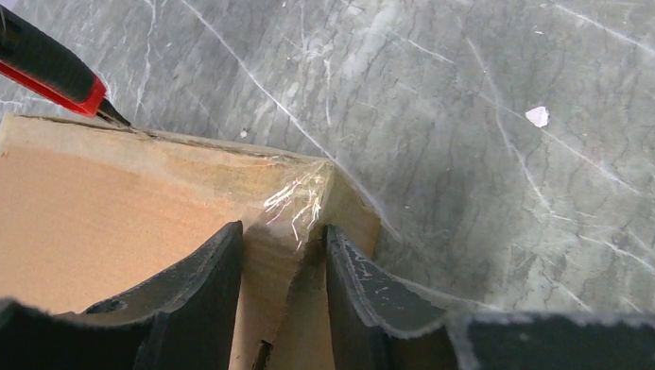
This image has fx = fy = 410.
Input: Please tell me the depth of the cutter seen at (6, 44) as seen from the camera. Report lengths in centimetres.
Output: 12.9 centimetres from the camera.
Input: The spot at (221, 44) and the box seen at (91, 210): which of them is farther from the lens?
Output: It's the spot at (221, 44).
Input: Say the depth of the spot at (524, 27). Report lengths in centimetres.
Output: Somewhere near 20.1 centimetres.
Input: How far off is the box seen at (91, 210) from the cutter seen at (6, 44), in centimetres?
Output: Approximately 8.7 centimetres.
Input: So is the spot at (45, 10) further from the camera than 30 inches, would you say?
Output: no
